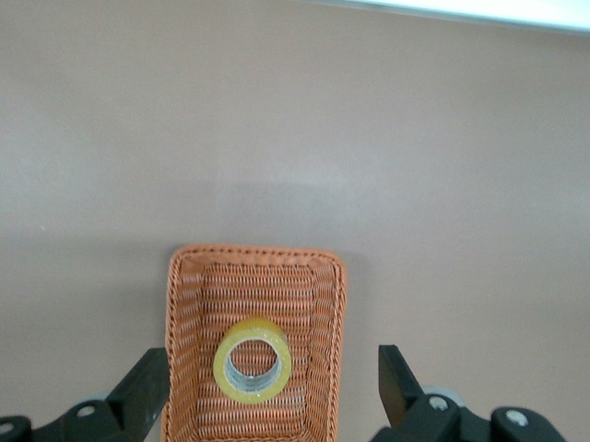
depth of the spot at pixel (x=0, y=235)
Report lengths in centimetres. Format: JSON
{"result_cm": 51.9}
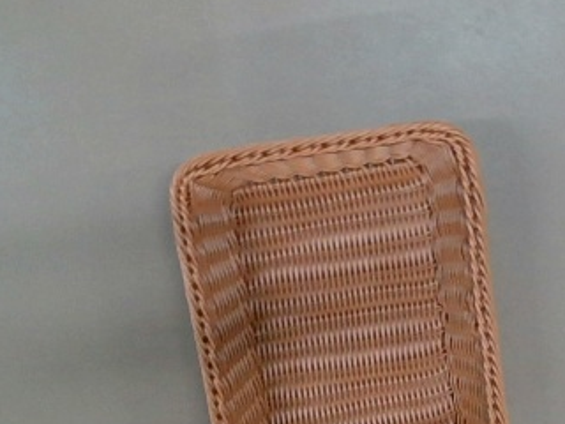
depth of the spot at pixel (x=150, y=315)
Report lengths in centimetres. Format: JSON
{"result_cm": 63.1}
